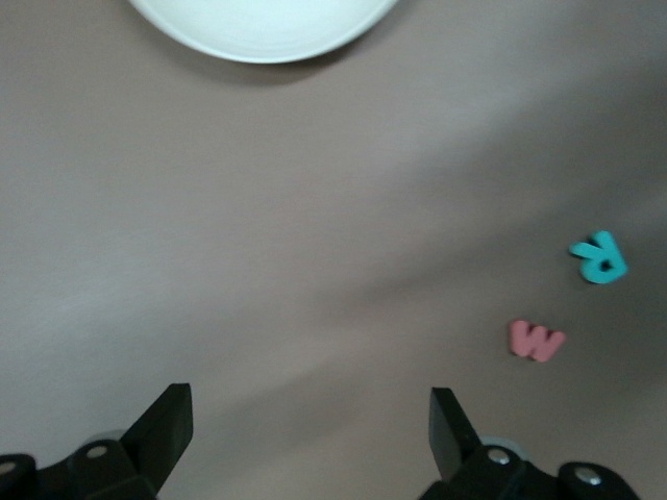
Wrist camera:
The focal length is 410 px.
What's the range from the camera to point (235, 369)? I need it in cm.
About 28.2cm.

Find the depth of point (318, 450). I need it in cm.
That's 28.7cm.

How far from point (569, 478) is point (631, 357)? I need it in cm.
25.0cm

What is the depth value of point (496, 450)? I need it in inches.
I'd say 4.2in.

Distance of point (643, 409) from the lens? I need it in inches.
That's 11.5in.

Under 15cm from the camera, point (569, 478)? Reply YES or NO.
YES

